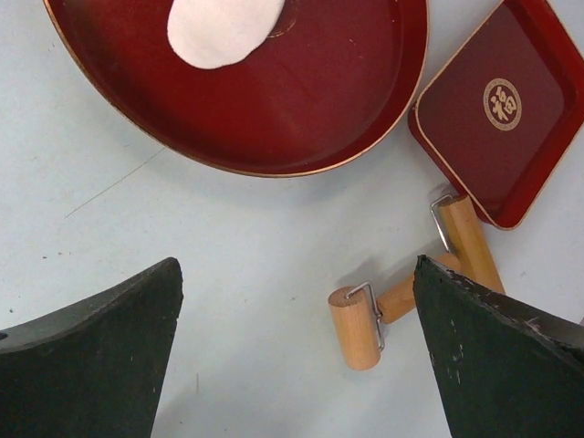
Is the gold emblem within a radius of 18 cm around the gripper fingertips? Return a boolean.
=> False
Is the dough within a radius of 50 cm around the gripper fingertips? Return a boolean.
=> True
Is the wooden roller @ [353, 317] within a radius of 21 cm around the gripper fingertips? Return a boolean.
=> True
